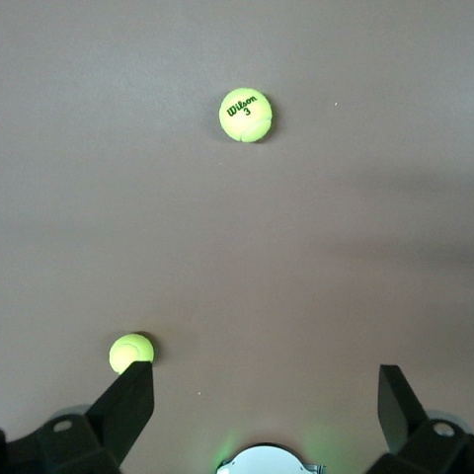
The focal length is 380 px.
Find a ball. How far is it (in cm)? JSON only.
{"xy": [244, 111], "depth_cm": 48.1}
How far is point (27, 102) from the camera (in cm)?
54.7
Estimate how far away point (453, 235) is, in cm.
57.7
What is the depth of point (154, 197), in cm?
57.9
